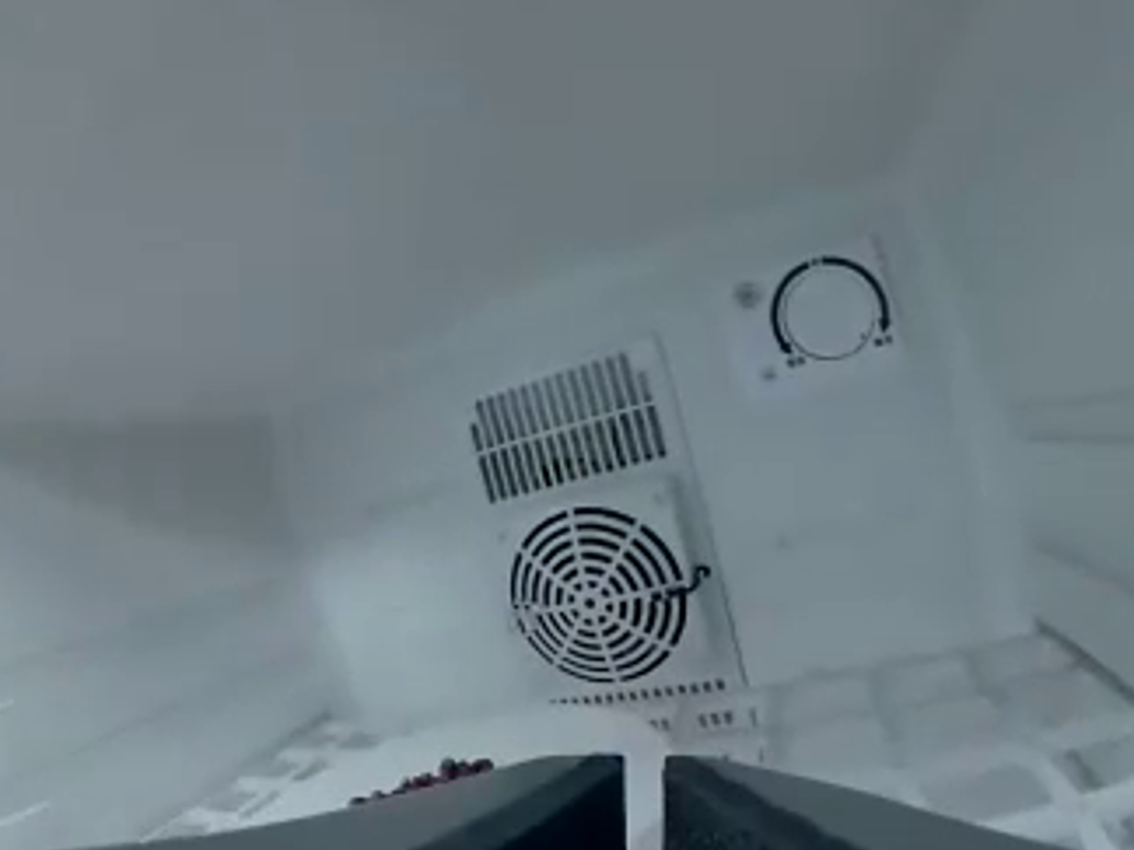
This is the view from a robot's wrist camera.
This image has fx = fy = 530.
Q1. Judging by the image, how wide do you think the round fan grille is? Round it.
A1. 8 centimeters

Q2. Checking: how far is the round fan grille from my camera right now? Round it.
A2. 22 centimeters

